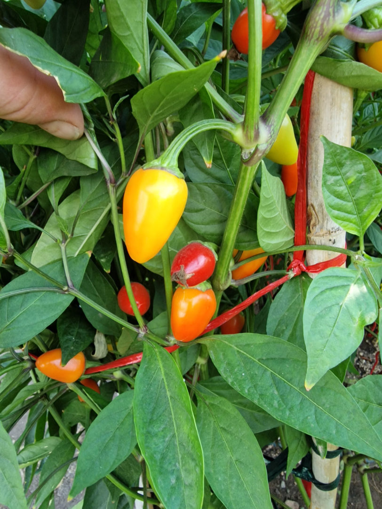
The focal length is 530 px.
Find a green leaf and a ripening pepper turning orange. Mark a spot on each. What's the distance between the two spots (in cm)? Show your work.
Green leaf: at (336, 318), depth ≈ 20.0 cm
Ripening pepper turning orange: at (151, 210), depth ≈ 19.7 cm
Gap in the image plane ≈ 8.0 cm
Depth gap = 20.0 − 19.7 = 0.3 cm
Distance = √(gap in the image plane² + depth gap²) = √(8.0² + 0.3²) = 8.0 cm
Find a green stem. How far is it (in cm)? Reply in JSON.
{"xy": [233, 228], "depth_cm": 22.9}
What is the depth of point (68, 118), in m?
0.23
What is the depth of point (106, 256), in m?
0.29
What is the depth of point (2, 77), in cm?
19.6
